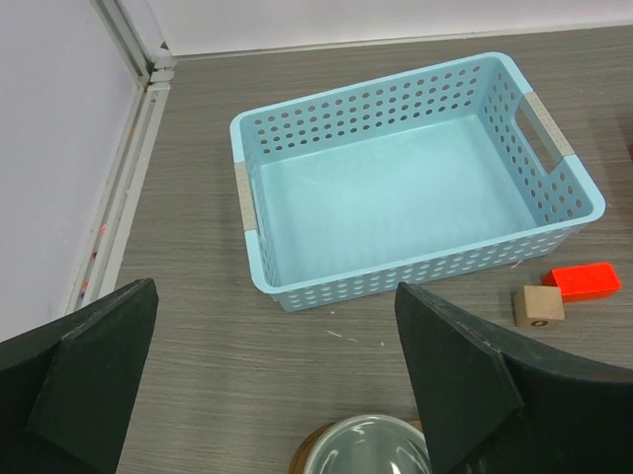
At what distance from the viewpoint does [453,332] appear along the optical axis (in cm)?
10.2

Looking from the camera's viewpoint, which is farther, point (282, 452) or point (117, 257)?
point (117, 257)

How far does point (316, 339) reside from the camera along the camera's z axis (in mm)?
414

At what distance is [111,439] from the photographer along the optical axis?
0.350 ft

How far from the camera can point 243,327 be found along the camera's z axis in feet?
1.392

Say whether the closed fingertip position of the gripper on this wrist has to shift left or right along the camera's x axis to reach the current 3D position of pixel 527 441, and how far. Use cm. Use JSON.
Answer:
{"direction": "right", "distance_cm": 5.1}

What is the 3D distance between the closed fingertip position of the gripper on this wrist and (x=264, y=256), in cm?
23.9

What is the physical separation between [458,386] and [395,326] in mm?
320

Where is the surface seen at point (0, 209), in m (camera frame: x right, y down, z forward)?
(-0.319, -0.027, 0.403)

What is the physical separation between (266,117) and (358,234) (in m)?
0.159

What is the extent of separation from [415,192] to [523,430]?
1.371ft

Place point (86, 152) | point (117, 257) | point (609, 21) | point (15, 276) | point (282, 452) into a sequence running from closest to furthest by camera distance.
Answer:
point (282, 452) < point (15, 276) < point (117, 257) < point (86, 152) < point (609, 21)

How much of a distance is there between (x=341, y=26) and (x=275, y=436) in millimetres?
528

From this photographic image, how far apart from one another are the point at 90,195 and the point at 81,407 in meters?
0.530

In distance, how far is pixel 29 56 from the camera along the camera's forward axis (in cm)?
44.0

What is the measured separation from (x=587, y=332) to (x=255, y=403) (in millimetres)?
304

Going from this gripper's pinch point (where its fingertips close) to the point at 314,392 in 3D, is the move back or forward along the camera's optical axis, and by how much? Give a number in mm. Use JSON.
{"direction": "forward", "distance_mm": 242}

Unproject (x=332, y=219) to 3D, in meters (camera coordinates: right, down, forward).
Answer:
(0.017, -0.019, 0.470)

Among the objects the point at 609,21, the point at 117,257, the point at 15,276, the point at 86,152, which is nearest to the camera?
the point at 15,276

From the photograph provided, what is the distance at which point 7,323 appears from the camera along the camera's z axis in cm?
41.2

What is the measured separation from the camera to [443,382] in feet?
0.357

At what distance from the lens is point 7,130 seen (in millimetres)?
412

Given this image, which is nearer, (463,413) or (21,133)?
(463,413)

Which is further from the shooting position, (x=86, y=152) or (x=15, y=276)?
(x=86, y=152)

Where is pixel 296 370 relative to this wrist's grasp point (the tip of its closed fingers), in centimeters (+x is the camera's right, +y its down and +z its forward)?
(-0.4, 10.7, 25.3)

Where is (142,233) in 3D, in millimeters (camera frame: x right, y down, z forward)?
(-205, -4, 489)

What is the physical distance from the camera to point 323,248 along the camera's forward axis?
455 mm
